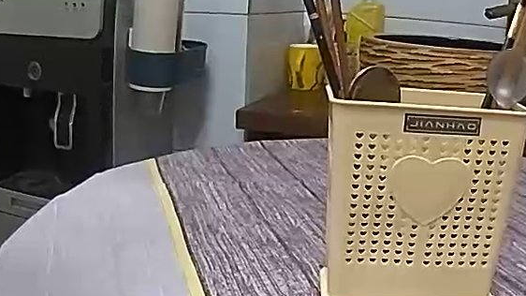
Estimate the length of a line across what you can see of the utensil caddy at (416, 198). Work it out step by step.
Actual size ≈ 13.2 cm
Edge pixels: (328, 194), (510, 204)
Size in the image = √((510 − 328)² + (204 − 194)²) = 182 px
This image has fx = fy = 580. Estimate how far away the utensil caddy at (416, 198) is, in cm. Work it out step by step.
Depth = focal length × actual size / size in the image = 580 × 13.2 / 182 = 42.1 cm
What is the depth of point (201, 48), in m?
1.07
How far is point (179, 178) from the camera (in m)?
0.67
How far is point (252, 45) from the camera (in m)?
1.16
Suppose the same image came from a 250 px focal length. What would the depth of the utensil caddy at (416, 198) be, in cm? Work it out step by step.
Depth = focal length × actual size / size in the image = 250 × 13.2 / 182 = 18.1 cm
